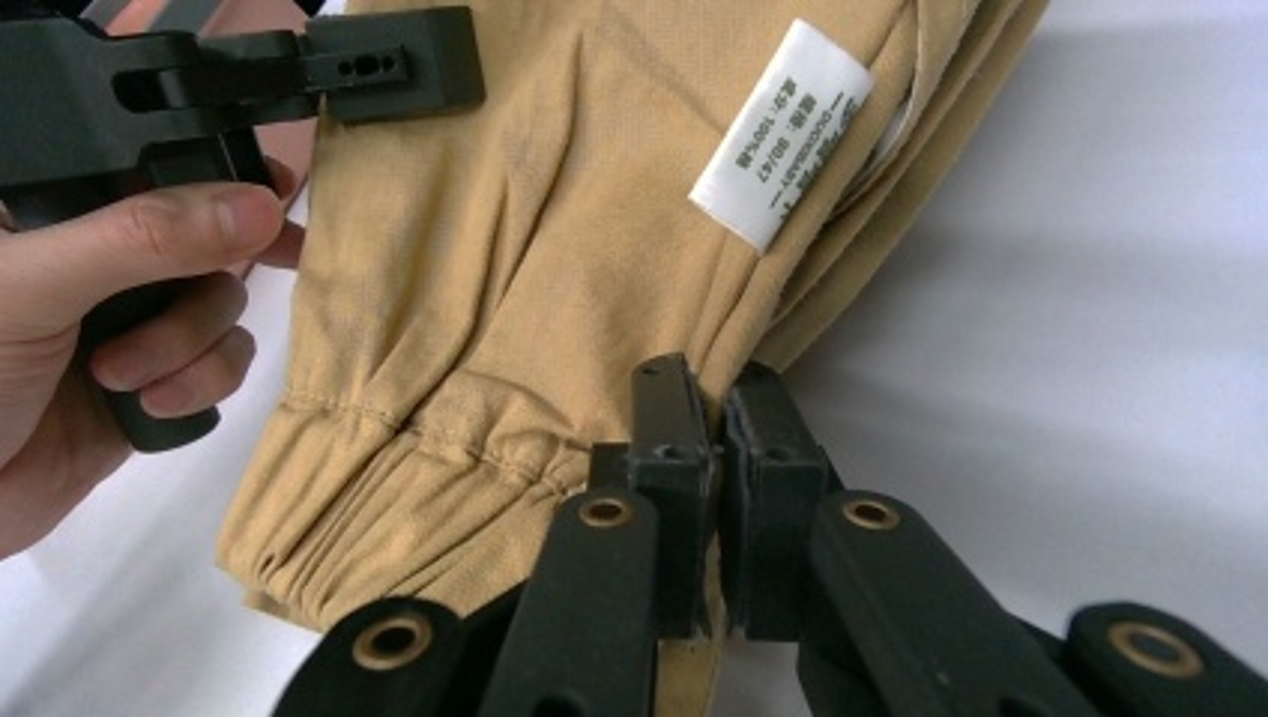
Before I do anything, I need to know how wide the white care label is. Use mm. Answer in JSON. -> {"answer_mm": 14}
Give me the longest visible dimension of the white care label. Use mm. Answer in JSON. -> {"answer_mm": 28}
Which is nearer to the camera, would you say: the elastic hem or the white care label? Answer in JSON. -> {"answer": "white care label"}
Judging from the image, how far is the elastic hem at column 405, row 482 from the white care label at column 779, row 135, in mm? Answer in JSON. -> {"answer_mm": 97}
